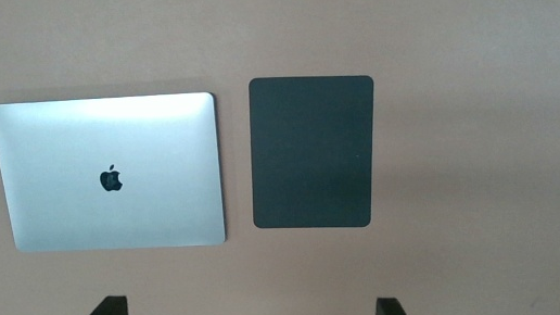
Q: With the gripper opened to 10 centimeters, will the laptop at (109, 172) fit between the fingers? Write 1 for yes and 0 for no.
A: 0
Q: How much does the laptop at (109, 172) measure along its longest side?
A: 30.7 centimeters.
